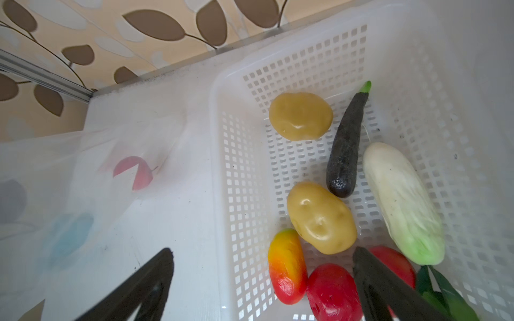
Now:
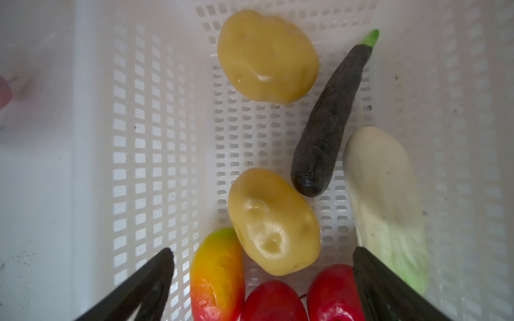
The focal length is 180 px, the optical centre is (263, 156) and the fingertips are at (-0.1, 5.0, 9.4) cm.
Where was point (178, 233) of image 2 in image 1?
[258, 231]
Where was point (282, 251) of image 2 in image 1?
[328, 233]
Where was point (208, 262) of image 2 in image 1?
[279, 247]
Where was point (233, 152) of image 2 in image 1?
[285, 177]
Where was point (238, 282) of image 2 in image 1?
[301, 262]
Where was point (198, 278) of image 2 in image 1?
[273, 258]
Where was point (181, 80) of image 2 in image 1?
[249, 137]
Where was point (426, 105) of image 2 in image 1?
[418, 123]
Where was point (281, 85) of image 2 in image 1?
[310, 128]
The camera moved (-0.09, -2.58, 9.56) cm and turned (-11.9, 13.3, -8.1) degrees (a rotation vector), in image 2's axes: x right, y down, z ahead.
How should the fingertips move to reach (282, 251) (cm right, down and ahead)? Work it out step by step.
In image 1: (328, 233)
Lens distortion: small
Corrected for the turn = (328, 233) rotated by (11.9, -13.3, 8.1) degrees = (273, 194)
Parallax in y = 194 - 251 = -57 px
Pixels from centre = 194 - 156 = 38 px
Depth = (focal length * move down - pixels from centre * move ahead) / parallax = (180 * (-2.58) - 38 * 9.56) / (-57) = (-464.4 - 363.28) / (-57) = -827.68 / (-57) = 14.5 cm
Right of the camera ≈ 1.5 cm
Down from the camera ≈ 7.2 cm
Offset = (right, down, depth) - fingertips = (1.5, 7.2, 14.5) - (-0.1, 5.0, 9.4) = (1.6, 2.2, 5.1) cm
If I closed now, would that point be between the fingertips? no
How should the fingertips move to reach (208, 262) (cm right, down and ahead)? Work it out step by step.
In image 1: (279, 247)
Lens distortion: small
Corrected for the turn = (279, 247) rotated by (11.9, -13.3, 8.1) degrees = (228, 203)
Parallax in y = 203 - 262 = -59 px
Pixels from centre = 203 - 156 = 47 px
Depth = (focal length * move down - pixels from centre * move ahead) / parallax = (180 * (-2.58) - 47 * 9.56) / (-59) = (-464.4 - 449.32) / (-59) = -913.72 / (-59) = 15.5 cm
Right of the camera ≈ -4.8 cm
Down from the camera ≈ 8.6 cm
Offset = (right, down, depth) - fingertips = (-4.8, 8.6, 15.5) - (-0.1, 5.0, 9.4) = (-4.7, 3.6, 6.1) cm
If I closed now, would that point be between the fingertips? no
